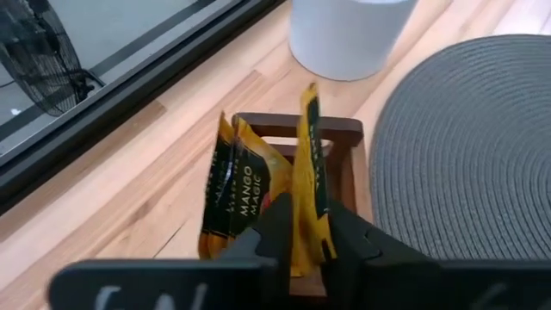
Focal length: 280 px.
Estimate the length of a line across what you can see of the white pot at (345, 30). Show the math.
Physical size ≈ 8.6 cm
Edge pixels: (289, 40), (395, 40)
Apparent size = 395 − 289 = 106 px
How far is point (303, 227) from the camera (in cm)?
9.7
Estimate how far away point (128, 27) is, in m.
1.411
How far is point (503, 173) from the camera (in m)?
0.205
